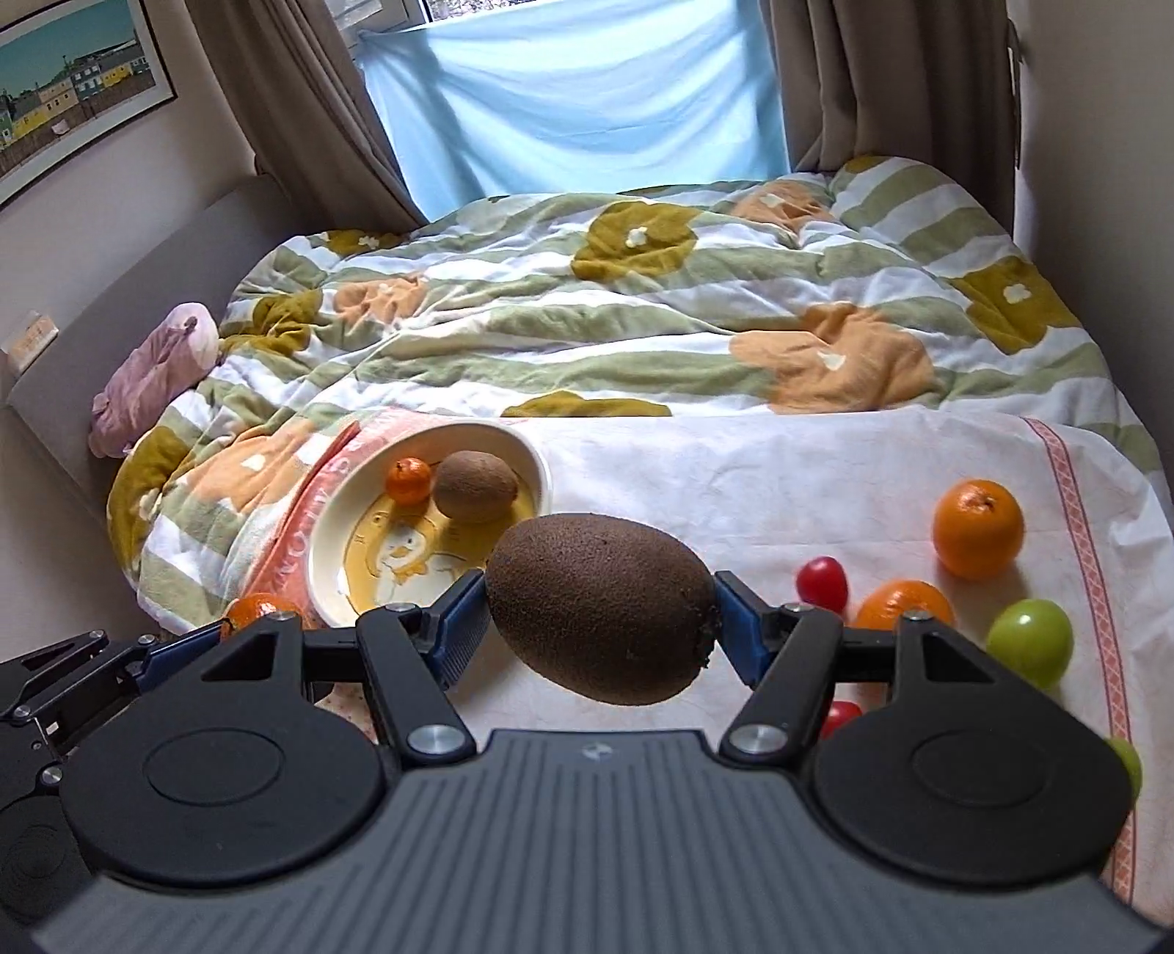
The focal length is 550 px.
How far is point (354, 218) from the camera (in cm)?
149.3
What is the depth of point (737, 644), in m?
0.108
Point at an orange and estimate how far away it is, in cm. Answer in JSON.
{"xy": [976, 518], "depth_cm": 25.3}
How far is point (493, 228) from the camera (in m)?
1.240
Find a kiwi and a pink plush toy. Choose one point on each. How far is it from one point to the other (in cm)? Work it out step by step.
Kiwi: at (605, 604), depth ≈ 11.5 cm
Pink plush toy: at (181, 349), depth ≈ 91.4 cm
Offset across the image ≈ 91.9 cm
Depth offset = 91.4 − 11.5 = 79.9 cm
Distance = √(offset across the image² + depth offset²) = √(91.9² + 79.9²) = 121.8 cm
